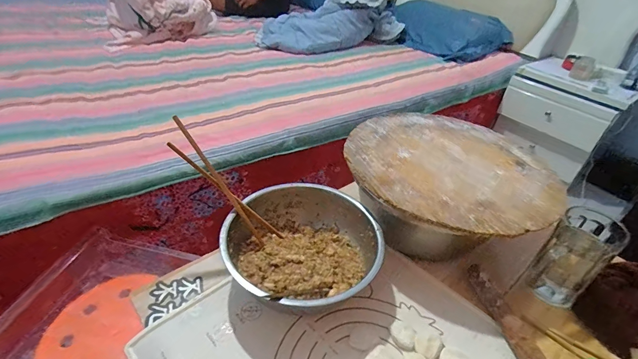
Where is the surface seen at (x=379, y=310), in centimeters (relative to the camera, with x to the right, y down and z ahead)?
(8.6, 18.8, 48.3)

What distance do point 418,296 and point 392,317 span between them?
17.1 centimetres

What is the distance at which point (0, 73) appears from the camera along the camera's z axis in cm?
93.7

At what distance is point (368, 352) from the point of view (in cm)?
43.3

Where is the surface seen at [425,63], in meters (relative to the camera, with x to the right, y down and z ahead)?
(0.491, -0.532, 1.542)

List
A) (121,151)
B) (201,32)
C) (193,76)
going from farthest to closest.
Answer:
1. (201,32)
2. (193,76)
3. (121,151)

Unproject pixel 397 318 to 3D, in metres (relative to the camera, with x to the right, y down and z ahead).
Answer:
(0.111, 0.196, 0.475)

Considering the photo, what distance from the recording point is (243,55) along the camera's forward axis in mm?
1422

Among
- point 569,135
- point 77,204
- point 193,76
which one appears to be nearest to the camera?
point 77,204

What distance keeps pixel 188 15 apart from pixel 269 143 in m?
0.918

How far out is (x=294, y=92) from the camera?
3.889 feet

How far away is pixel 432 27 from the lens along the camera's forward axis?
69.42 inches

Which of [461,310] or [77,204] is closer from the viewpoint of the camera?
[461,310]

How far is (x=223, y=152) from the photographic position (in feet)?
2.820

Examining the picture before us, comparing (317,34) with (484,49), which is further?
(484,49)

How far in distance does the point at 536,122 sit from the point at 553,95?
0.431ft

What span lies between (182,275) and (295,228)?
0.640 feet

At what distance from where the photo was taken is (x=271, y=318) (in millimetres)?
462

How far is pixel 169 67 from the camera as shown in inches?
47.12

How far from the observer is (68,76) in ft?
3.526

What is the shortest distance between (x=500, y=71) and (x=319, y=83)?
930 millimetres

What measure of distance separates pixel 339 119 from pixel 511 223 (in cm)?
67.4

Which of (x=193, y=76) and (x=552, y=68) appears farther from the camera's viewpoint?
(x=552, y=68)
